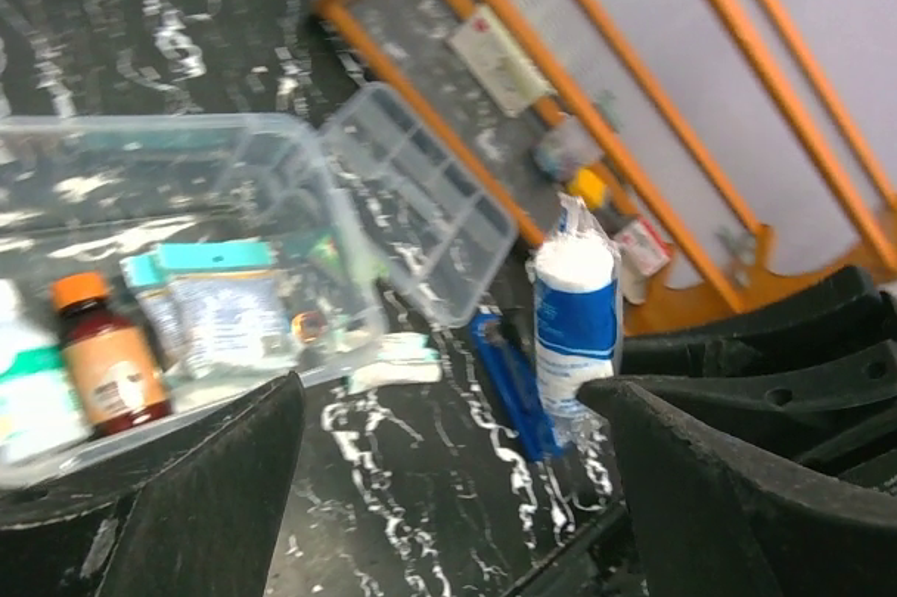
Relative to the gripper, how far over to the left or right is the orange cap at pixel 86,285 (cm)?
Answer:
22.3 left
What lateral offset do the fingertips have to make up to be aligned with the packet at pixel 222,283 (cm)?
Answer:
15.9 left
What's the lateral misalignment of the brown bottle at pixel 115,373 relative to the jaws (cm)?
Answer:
19.9 left
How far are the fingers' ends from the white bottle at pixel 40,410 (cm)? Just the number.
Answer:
27.4
